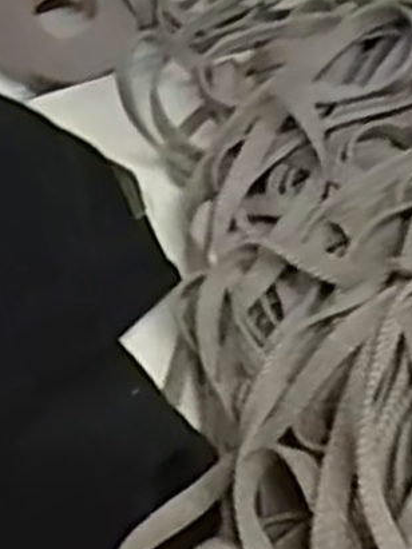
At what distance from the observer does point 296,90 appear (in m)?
0.505

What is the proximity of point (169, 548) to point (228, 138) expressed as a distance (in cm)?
20.0

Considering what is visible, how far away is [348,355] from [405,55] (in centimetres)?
17.5

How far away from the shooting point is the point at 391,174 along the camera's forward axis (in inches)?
18.30

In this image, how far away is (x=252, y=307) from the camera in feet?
1.471

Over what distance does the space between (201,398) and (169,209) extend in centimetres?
10.9

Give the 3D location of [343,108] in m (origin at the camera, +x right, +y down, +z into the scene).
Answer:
(0.066, -0.081, 0.491)

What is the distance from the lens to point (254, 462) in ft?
1.296

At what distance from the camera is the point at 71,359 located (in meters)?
0.434

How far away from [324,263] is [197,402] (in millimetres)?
82

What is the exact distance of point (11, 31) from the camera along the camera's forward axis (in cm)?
59.8

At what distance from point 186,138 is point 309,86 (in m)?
0.070

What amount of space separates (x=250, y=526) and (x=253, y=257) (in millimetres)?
123

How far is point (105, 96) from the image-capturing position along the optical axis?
560 millimetres

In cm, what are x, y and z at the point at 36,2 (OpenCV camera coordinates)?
(-10.2, -16.6, 59.0)

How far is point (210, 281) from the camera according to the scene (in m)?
0.447

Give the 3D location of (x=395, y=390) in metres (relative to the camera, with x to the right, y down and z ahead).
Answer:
(0.068, 0.042, 0.382)

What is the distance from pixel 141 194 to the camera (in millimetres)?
514
